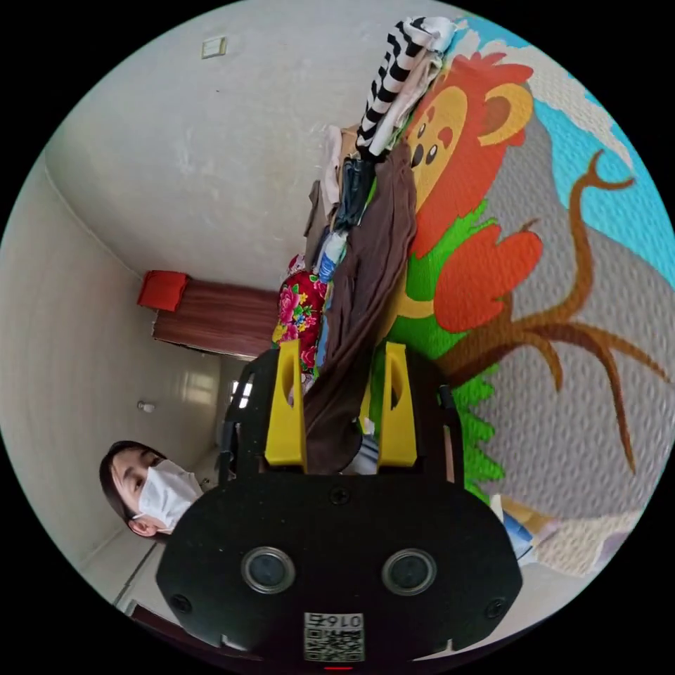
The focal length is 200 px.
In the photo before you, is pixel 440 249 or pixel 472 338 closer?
pixel 472 338

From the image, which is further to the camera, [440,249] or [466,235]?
[440,249]

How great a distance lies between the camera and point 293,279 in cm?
168.7

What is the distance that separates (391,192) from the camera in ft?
1.18

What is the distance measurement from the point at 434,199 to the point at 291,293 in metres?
1.61

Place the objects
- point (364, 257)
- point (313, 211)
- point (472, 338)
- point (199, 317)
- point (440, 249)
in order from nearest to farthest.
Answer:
point (472, 338) < point (440, 249) < point (364, 257) < point (313, 211) < point (199, 317)

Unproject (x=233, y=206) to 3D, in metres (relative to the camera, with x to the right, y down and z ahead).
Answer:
(-0.849, -1.088, 1.208)

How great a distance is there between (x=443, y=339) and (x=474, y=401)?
0.07 metres

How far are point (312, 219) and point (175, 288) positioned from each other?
7.499 ft

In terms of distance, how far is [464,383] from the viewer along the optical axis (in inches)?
5.67

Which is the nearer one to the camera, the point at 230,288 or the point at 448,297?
the point at 448,297

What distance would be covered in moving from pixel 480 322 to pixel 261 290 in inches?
107.22

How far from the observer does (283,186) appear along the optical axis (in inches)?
42.11

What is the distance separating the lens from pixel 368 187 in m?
0.65

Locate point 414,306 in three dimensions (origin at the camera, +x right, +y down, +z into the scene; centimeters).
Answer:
(9.5, -5.0, 24.3)

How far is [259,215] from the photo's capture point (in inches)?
52.27

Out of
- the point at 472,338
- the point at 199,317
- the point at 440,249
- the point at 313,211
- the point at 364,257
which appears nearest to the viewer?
the point at 472,338

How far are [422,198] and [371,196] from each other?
50.7 cm

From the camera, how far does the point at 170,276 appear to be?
82.80 inches

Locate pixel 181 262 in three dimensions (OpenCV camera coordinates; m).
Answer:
(-2.031, -1.047, 1.928)

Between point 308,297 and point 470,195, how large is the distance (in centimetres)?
150.6

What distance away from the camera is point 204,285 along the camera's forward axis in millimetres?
2312

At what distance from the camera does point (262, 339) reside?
239.1 cm
